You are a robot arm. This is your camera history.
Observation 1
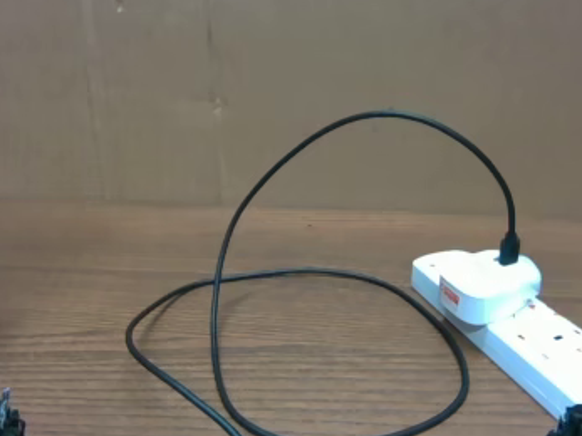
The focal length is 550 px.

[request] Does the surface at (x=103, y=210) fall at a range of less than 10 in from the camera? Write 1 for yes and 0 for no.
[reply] 0
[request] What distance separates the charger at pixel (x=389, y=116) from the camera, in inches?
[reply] Roughly 21.6 in.
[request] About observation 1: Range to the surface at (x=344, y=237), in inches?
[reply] Roughly 22.4 in from the viewpoint.
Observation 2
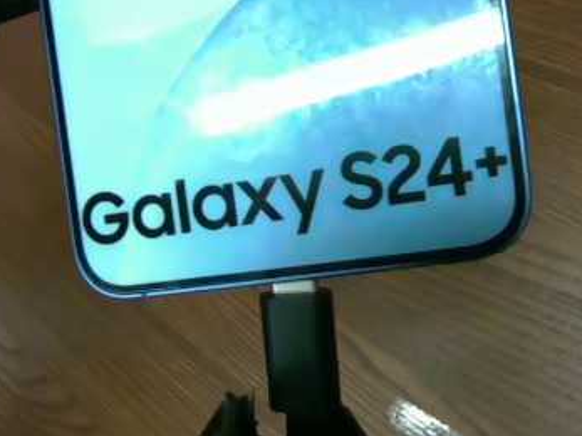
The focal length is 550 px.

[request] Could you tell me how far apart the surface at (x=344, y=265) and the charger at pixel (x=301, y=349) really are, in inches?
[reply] Around 0.6 in, point to point.
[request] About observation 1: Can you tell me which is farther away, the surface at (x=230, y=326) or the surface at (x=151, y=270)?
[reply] The surface at (x=151, y=270).
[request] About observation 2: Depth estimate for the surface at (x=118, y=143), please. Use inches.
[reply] 3.6 in or so.
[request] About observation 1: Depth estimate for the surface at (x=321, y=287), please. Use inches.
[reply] About 18.9 in from the camera.
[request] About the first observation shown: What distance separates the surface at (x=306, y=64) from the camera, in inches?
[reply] Roughly 22.8 in from the viewpoint.
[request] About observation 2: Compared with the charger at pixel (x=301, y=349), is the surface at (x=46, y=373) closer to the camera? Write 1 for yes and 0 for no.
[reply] 0
